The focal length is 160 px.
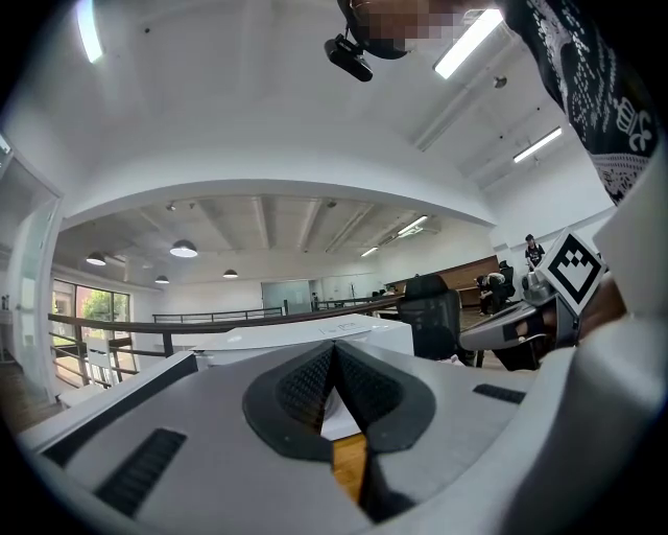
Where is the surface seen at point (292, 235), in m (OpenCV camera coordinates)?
(-1.332, -0.903, 4.937)

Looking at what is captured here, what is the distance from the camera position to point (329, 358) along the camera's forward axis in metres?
0.096

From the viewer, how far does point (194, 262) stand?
157.51 inches

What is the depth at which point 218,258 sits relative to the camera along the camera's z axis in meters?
4.326

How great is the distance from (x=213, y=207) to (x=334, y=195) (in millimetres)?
3103

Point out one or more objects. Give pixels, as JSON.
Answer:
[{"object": "microwave", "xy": [312, 338]}]

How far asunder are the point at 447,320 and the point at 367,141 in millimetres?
2335

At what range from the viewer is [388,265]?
5135mm

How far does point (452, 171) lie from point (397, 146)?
1.574 meters

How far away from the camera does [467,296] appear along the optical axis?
12.086 feet

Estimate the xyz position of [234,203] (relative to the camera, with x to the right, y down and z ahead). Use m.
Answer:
(-2.238, -1.355, 3.060)

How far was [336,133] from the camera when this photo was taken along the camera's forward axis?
169.1 centimetres

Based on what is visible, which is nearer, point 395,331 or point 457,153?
point 395,331

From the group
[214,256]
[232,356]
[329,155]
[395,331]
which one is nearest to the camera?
[232,356]

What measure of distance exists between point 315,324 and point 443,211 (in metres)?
2.745

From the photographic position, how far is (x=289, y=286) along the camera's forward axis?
16.902ft

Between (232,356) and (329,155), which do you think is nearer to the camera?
(232,356)

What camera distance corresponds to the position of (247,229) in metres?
4.072
